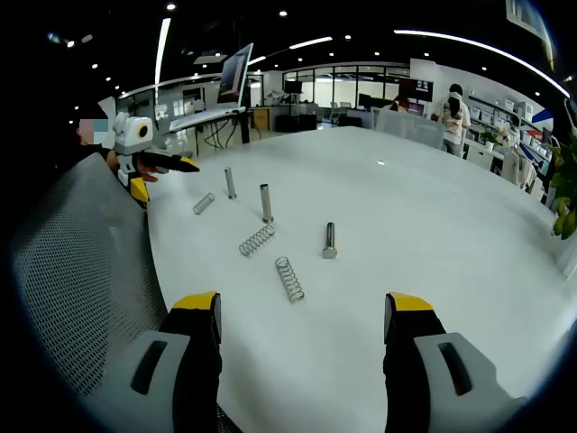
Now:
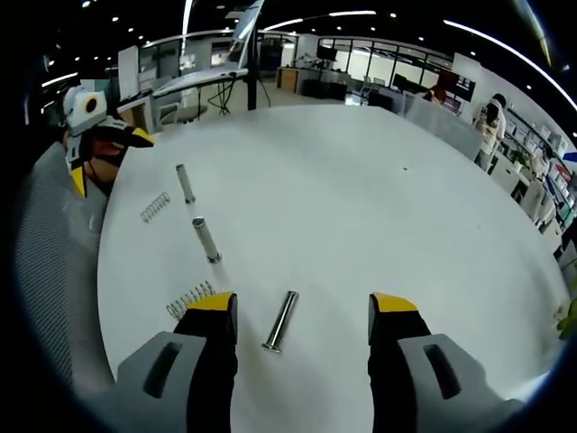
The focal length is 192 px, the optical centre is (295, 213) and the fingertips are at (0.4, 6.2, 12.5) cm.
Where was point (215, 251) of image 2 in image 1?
[270, 213]
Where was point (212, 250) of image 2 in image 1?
[267, 213]
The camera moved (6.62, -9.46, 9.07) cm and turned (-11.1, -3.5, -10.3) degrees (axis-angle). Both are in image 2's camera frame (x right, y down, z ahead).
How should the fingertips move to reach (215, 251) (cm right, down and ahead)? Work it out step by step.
Match in image 1: (270, 213)
Lens distortion: small
Without the rotation = (270, 213) rotated by (11.1, 3.5, 10.3) degrees = (285, 172)
Shift in y = 172 - 251 = -79 px
Pixels from centre = 172 - 213 = -41 px
Depth = (focal length * move down - pixels from centre * move ahead) / shift = (192 * (-9.46) - (-41) * 9.07) / (-79) = (-1816.32 - (-371.87)) / (-79) = -1444.45 / (-79) = 18.3 cm
Right of the camera ≈ -8.3 cm
Down from the camera ≈ 3.9 cm
Offset = (right, down, depth) - fingertips = (-8.3, 3.9, 18.3) - (0.4, 6.2, 12.5) = (-8.7, -2.3, 5.8) cm
Between the fingers? no
